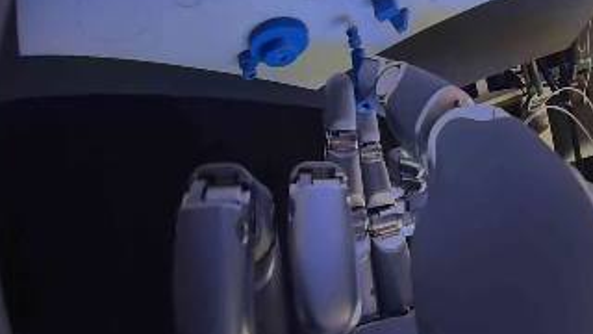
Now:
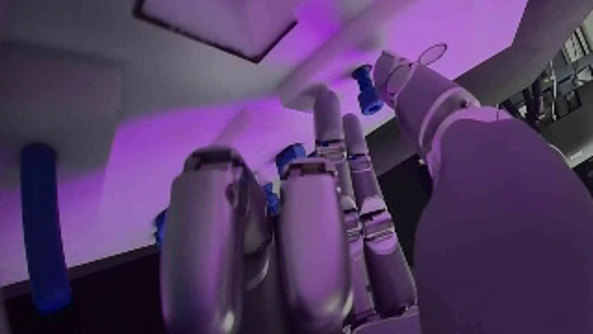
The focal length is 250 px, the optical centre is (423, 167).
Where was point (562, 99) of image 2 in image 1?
out of view
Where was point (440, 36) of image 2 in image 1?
out of view
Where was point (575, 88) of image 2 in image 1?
out of view
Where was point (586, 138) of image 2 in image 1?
out of view
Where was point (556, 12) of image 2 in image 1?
out of view
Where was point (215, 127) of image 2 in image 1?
out of view
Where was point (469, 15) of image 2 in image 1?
out of view
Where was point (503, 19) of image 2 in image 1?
out of view
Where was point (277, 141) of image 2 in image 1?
out of view
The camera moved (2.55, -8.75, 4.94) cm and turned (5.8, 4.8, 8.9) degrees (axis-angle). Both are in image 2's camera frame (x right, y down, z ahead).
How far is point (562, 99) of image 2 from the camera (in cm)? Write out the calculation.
In image 1: out of view, so can't triangulate
Depth ~ 138.7 cm
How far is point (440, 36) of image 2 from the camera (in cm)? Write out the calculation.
In image 1: out of view, so can't triangulate
Depth ~ 14.5 cm
